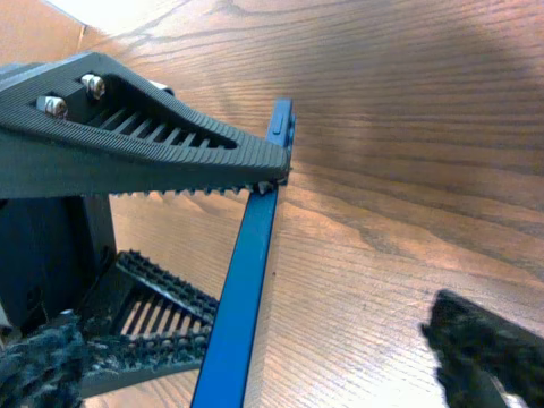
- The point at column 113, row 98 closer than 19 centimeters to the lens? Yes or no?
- yes
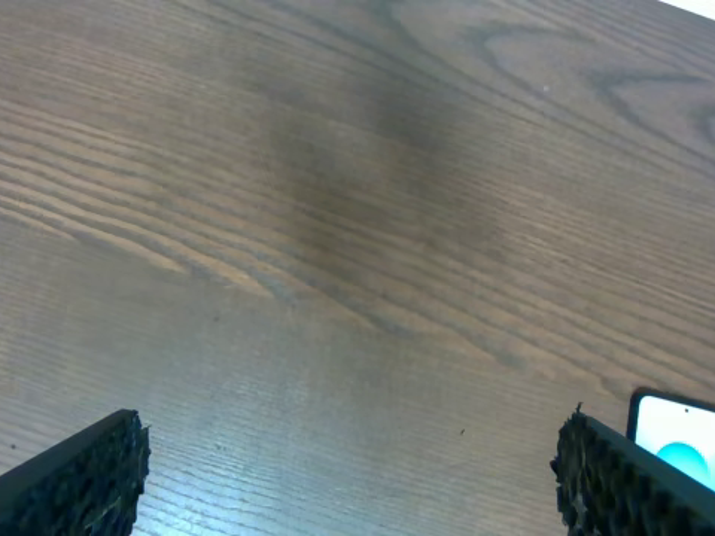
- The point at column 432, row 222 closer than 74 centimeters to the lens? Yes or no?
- yes
